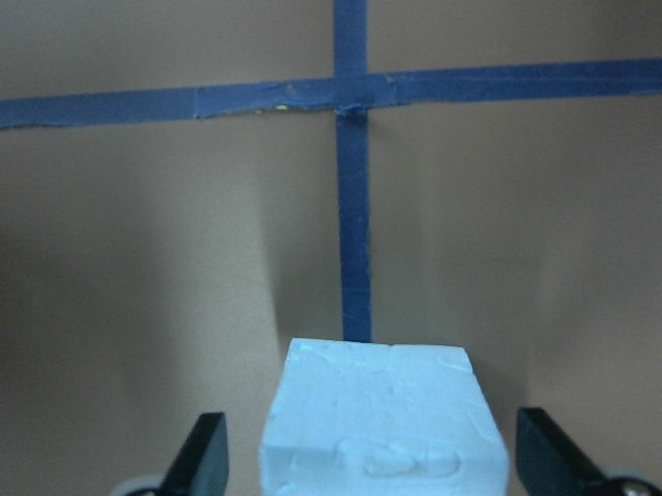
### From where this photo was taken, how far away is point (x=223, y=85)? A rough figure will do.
153 mm

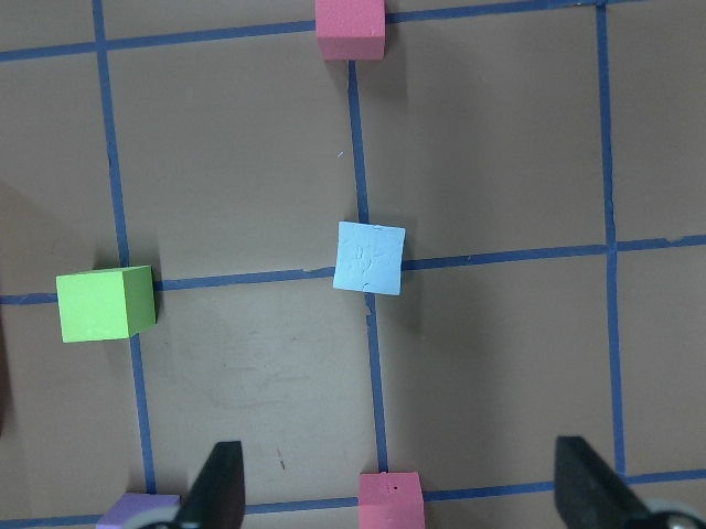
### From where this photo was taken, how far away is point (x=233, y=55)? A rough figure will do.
497 mm

